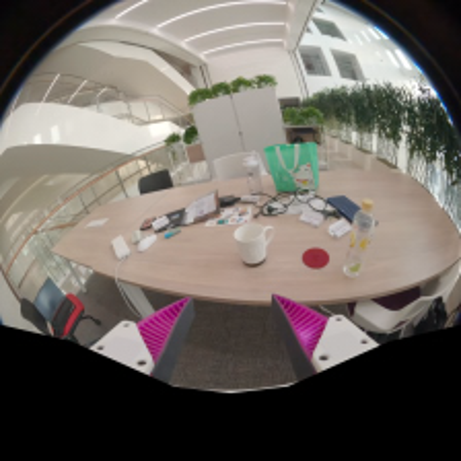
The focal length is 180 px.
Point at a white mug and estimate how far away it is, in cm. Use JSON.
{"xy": [254, 243], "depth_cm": 50.5}
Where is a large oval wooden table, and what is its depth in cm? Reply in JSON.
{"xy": [196, 264], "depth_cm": 62.4}
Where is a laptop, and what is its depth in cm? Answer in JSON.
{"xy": [198, 213], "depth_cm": 93.4}
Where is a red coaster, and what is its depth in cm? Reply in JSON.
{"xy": [315, 258], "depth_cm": 51.4}
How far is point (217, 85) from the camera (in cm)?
246.3
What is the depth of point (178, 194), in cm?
132.6
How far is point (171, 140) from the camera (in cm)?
326.7
